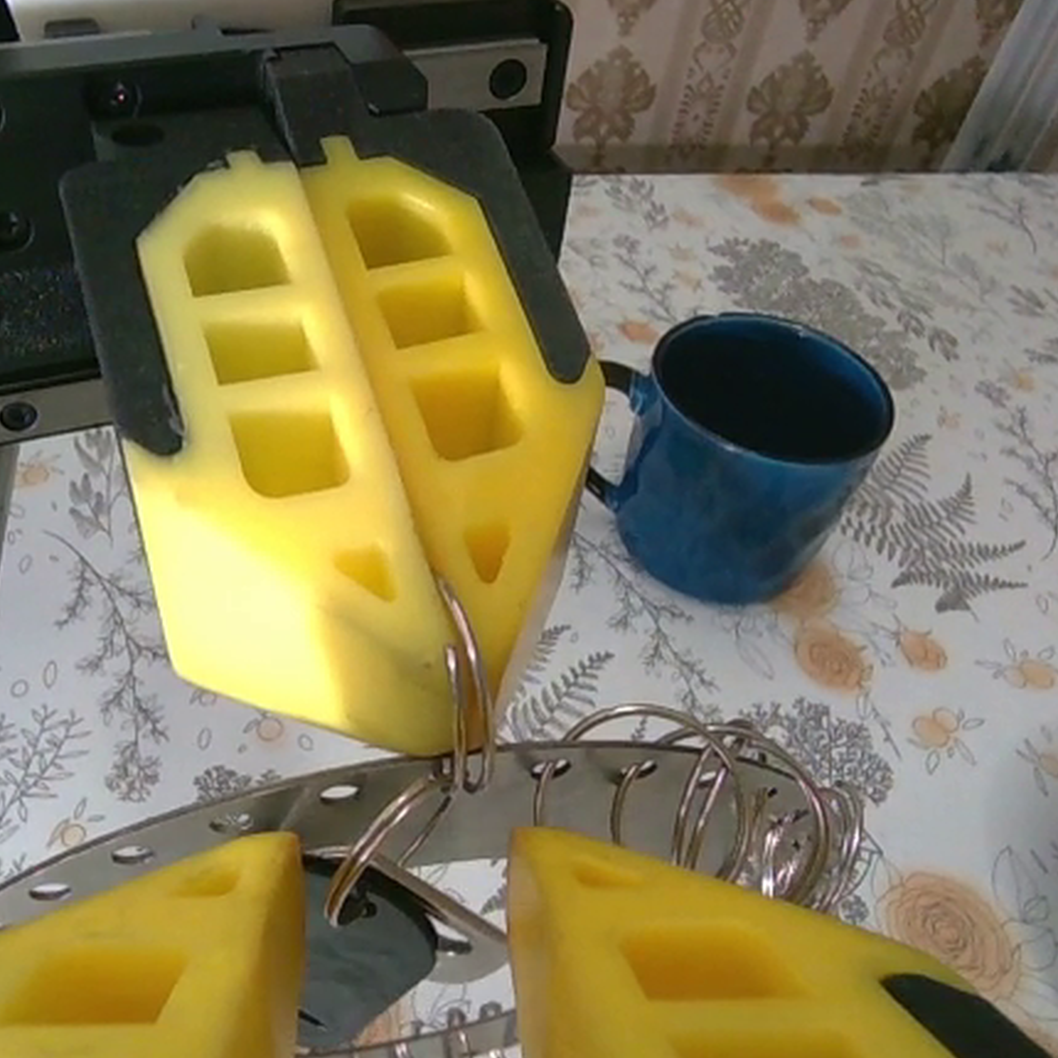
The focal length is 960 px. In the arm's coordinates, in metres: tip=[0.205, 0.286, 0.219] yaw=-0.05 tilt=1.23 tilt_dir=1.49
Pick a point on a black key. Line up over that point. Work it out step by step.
Black key: pixel (353, 968)
Spot straight below the gripper: (397, 927)
Offset right in the picture ≈ -0.004 m
Offset up in the picture ≈ 0.000 m
Picture right, in the arm's axes = (cos(yaw), sin(yaw)) = (cos(-0.05), sin(-0.05)) = (0.999, -0.050)
Picture up, in the arm's axes = (-sin(yaw), cos(yaw)) = (0.050, 0.999)
Move = offset right × picture right + offset up × picture up = -0.004 × (0.999, -0.050) + 0.000 × (0.050, 0.999) = (-0.004, 0.000) m
New position = tip + move = (0.205, 0.286) + (-0.004, 0.000) = (0.201, 0.286) m
Length of the move = √((-0.004)² + 0.000²) = 0.004 m
Already lined up (within 0.02 m)? 0.004 < 0.02, so yes
